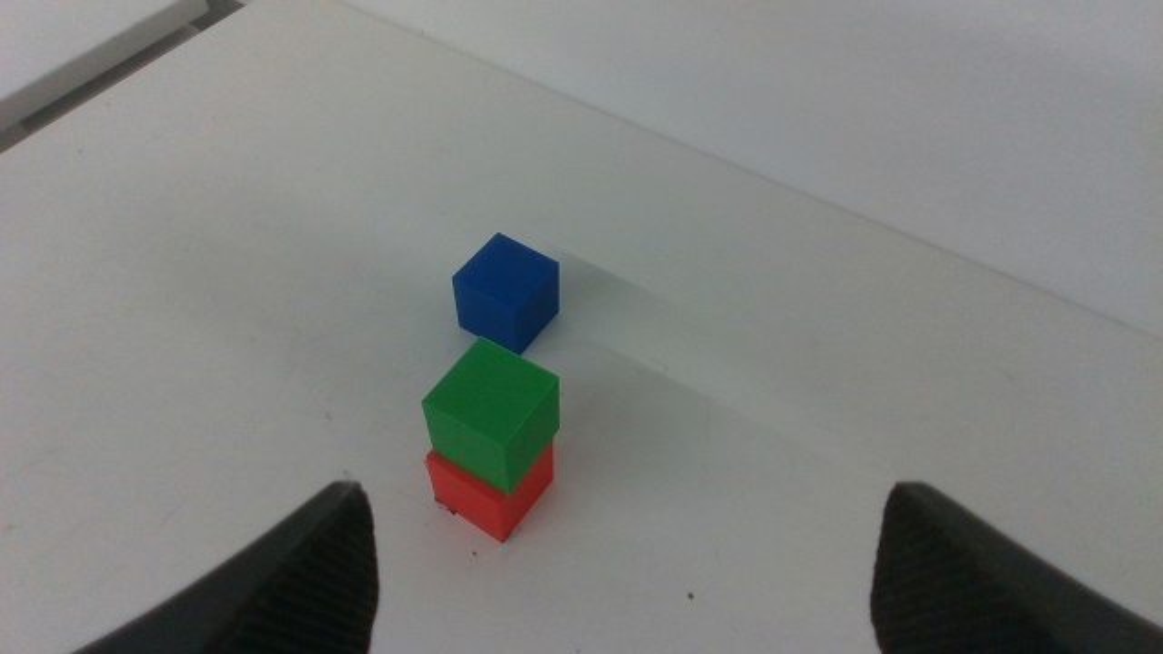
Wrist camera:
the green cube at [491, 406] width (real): 6.4cm
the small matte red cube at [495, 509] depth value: 43.7cm
